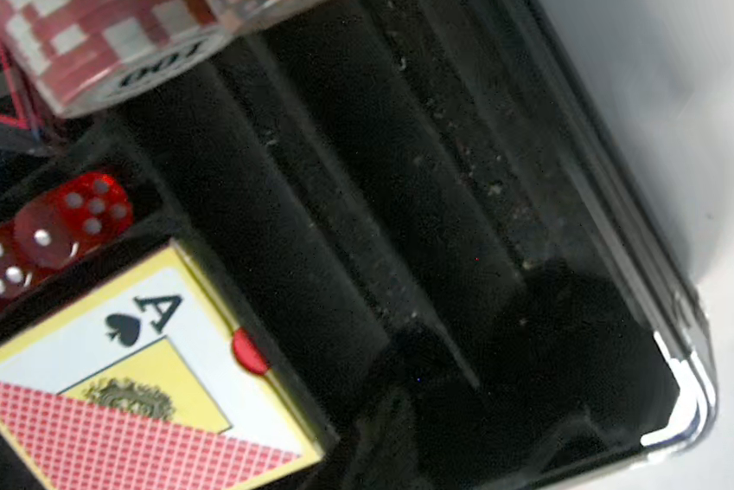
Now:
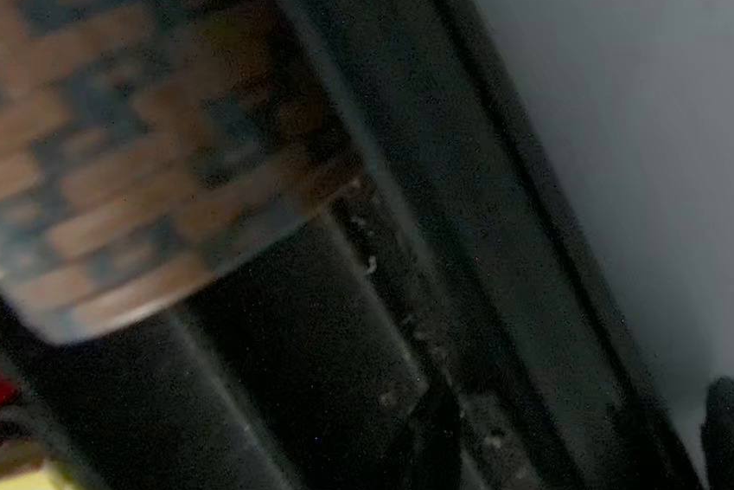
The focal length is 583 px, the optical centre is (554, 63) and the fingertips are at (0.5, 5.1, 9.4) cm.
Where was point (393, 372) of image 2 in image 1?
[422, 141]
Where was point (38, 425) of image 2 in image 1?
[162, 218]
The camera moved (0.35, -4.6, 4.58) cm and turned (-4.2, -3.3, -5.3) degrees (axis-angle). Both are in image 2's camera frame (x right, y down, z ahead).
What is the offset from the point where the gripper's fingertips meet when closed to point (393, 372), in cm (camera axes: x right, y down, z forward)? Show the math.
In image 1: (422, 141)
Lens distortion: small
Corrected for the turn = (422, 141) rotated by (4.2, 3.3, 5.3) degrees = (453, 87)
Parallax in y = 87 - 372 = -285 px
Pixels from centre = 87 - 63 = 24 px
Depth = (focal length · move down - pixels from centre · move ahead) / parallax = (583 · (-4.6) - 24 · 4.58) / (-285) = (-2681.8 - 109.92) / (-285) = -2791.72 / (-285) = 9.8 cm
Right of the camera ≈ -2.7 cm
Down from the camera ≈ 4.8 cm
Offset = (right, down, depth) - fingertips = (-2.7, 4.8, 9.8) - (0.5, 5.1, 9.4) = (-3.2, -0.3, 0.4) cm
Between the fingers? maybe
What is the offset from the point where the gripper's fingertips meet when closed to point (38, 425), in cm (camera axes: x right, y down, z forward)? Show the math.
In image 1: (162, 218)
Lens distortion: small
Corrected for the turn = (162, 218) rotated by (4.2, 3.3, 5.3) degrees = (204, 135)
Parallax in y = 135 - 425 = -290 px
Pixels from centre = 135 - 63 = 72 px
Depth = (focal length · move down - pixels from centre · move ahead) / parallax = (583 · (-4.6) - 72 · 4.58) / (-290) = (-2681.8 - 329.76) / (-290) = -3011.56 / (-290) = 10.4 cm
Right of the camera ≈ -9.3 cm
Down from the camera ≈ 6.0 cm
Offset = (right, down, depth) - fingertips = (-9.3, 6.0, 10.4) - (0.5, 5.1, 9.4) = (-9.8, 0.9, 1.0) cm
Between the fingers? no
